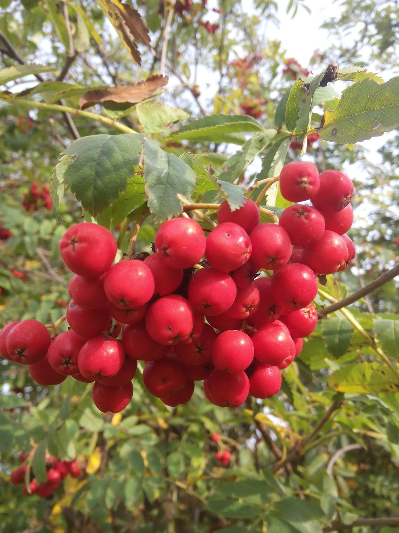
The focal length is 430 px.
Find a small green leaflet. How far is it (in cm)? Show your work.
Pixel: (219, 128)
Edge pixels: (172, 136), (259, 124)
Span in pixels = sqrt((259 - 172)**2 + (136 - 124)**2) = 88 px
Real span ~ 2.3 cm
Depth = focal length * real span / span in pixels = 430 * 2.3 / 88 = 11.2 cm
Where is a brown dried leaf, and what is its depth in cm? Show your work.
Pixel: (123, 92)
Edge pixels: (79, 102), (167, 83)
Span in pixels = sqrt((167 - 79)**2 + (102 - 83)**2) = 90 px
Real span ~ 2.4 cm
Depth = focal length * real span / span in pixels = 430 * 2.4 / 90 = 11.5 cm
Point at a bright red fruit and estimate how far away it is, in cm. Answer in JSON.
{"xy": [87, 249], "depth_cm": 6.5}
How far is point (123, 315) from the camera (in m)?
0.07
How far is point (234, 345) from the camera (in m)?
0.07
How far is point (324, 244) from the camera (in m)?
0.07
